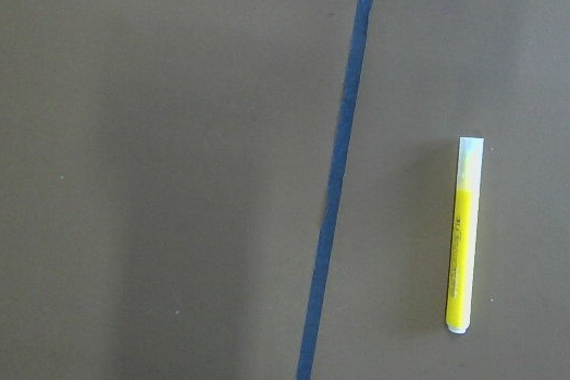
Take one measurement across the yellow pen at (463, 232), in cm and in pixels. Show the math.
Actual span ≈ 13.3 cm
Edge pixels: (456, 332), (471, 138)
Span in the image = √((471 - 456)² + (332 - 138)²) = 195 px
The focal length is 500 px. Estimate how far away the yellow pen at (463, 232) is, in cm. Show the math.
Depth = focal length · actual span / span in the image = 500 · 13.3 / 195 = 34.1 cm
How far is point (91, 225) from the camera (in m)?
0.34
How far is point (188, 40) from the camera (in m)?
0.34
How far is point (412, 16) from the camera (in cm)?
34.0
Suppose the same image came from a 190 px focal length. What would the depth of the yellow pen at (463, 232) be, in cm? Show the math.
Depth = focal length · actual span / span in the image = 190 · 13.3 / 195 = 13.0 cm
